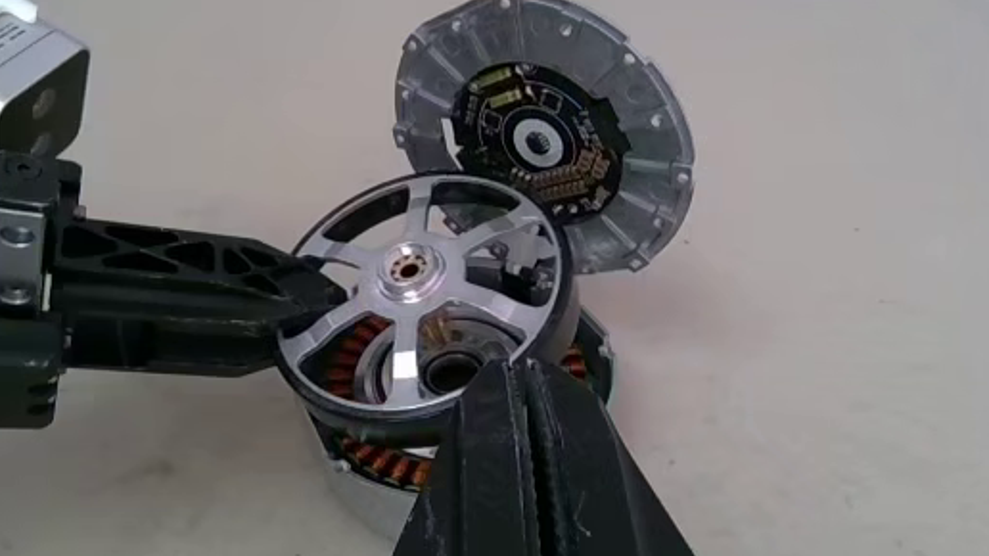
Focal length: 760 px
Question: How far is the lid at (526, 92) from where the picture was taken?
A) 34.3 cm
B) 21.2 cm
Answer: B) 21.2 cm

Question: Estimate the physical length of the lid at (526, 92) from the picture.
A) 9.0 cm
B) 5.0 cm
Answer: A) 9.0 cm

